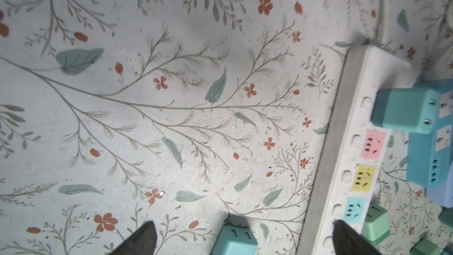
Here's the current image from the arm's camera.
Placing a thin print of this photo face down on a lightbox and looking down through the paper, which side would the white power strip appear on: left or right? left
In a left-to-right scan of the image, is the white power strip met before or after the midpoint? after
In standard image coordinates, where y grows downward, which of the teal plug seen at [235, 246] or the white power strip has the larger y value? the teal plug
